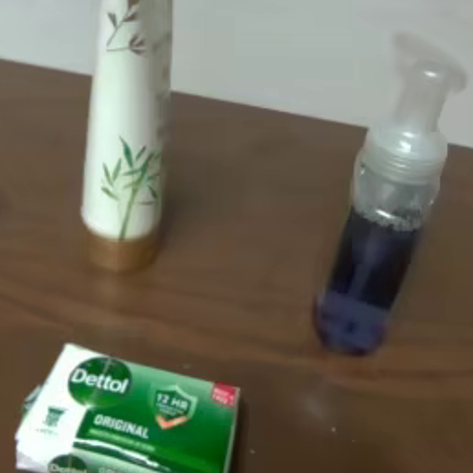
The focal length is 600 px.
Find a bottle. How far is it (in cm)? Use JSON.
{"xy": [404, 153], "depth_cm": 28.6}
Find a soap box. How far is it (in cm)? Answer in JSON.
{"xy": [127, 429], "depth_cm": 24.3}
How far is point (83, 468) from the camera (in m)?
0.239
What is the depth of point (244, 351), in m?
0.329
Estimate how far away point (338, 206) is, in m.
0.475
